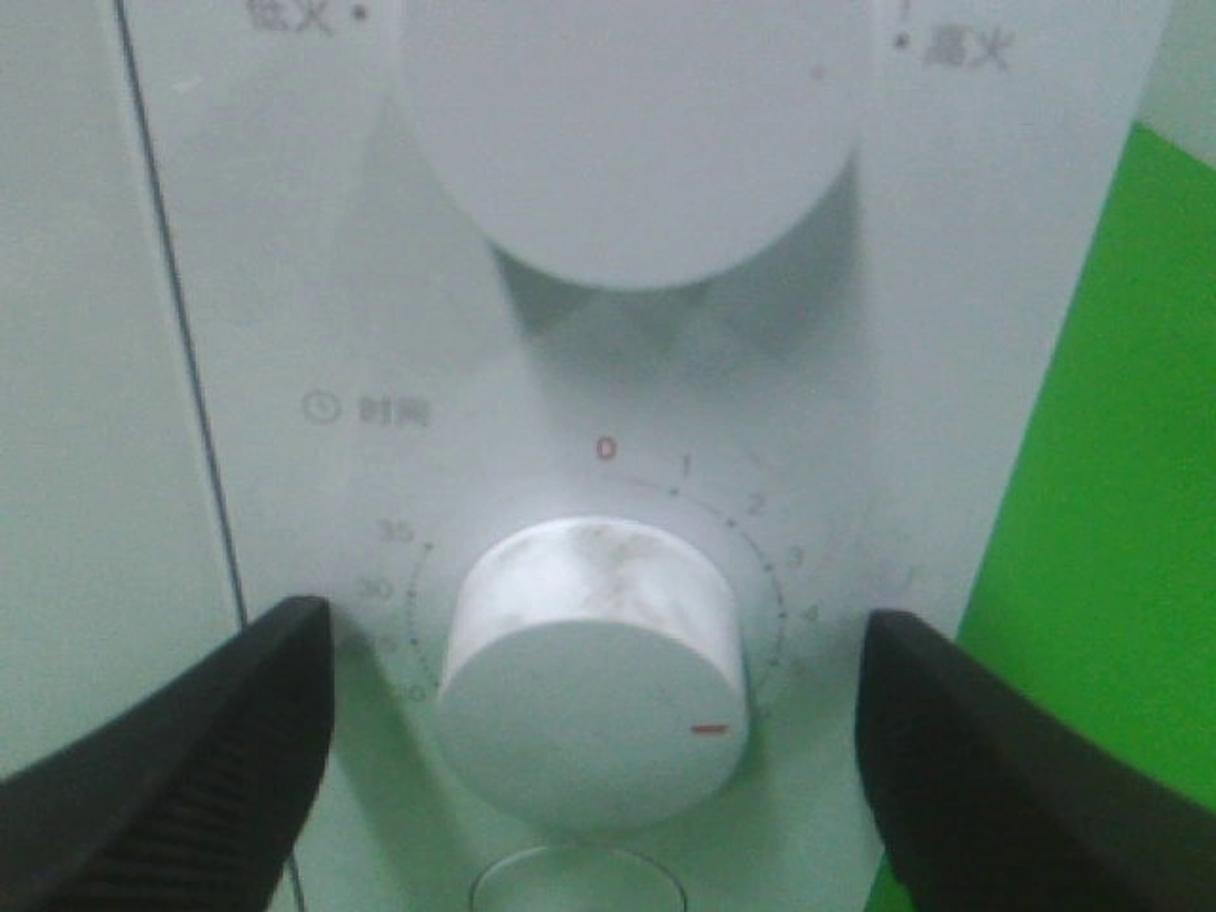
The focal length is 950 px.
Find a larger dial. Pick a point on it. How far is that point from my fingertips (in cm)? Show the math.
Where the fingertips would meet: pixel (609, 667), depth: about 12.0 cm
Larger dial: pixel (627, 133), depth: about 7.7 cm
Ahead = object depth - fingertip depth = 7.7 - 12.0 = -4.3 cm
Right of the fingertips: about 0.1 cm
Down from the fingertips: about -5.4 cm
Total distance = sqrt(ahead^2 + right^2 + down^2) = sqrt((-4.3)^2 + 0.1^2 + (-5.4)^2) = 6.9 cm
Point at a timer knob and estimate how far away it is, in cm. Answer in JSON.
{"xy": [593, 665], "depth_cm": 10.7}
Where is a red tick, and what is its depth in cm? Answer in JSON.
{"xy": [713, 728], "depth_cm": 11.2}
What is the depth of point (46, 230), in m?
0.10
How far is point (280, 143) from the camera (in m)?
0.09
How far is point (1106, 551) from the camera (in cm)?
31.6
